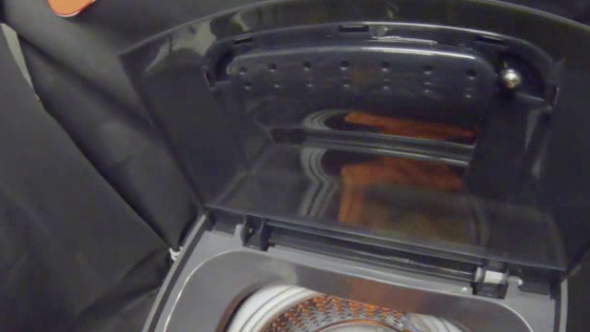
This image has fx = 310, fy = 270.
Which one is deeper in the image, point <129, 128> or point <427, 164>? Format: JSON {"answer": "point <129, 128>"}
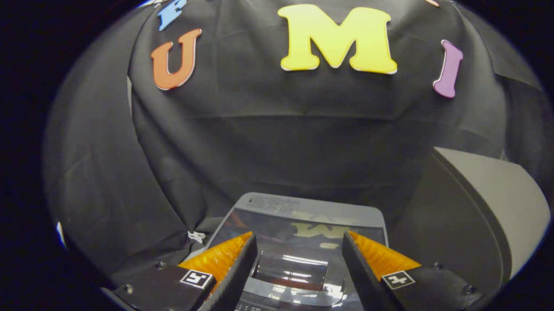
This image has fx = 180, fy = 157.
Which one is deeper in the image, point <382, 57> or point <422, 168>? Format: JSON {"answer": "point <422, 168>"}
